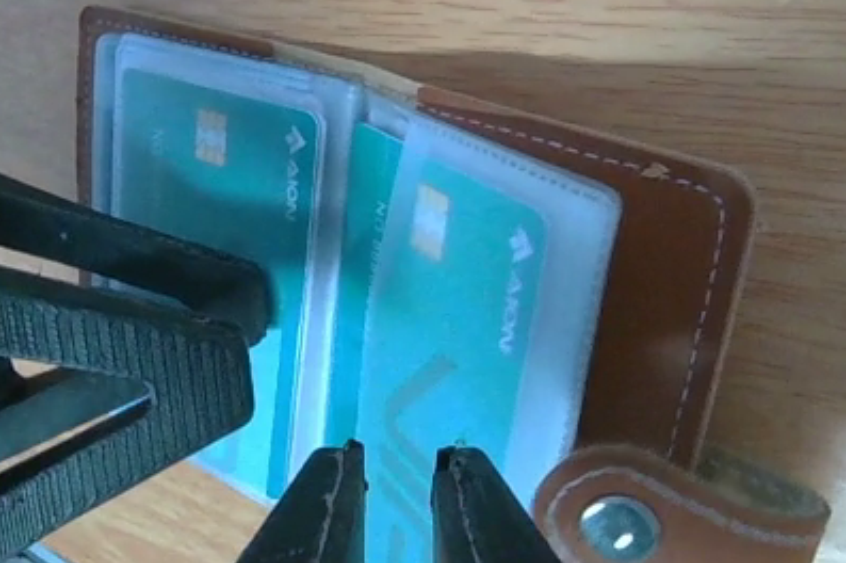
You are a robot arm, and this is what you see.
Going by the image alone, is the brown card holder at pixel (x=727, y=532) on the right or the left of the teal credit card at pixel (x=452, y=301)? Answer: right
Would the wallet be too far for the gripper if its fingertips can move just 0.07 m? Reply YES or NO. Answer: NO
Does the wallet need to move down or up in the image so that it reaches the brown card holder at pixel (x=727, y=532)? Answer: down
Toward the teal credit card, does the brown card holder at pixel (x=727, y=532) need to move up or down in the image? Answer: up
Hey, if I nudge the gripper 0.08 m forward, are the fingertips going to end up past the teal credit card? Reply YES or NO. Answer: YES
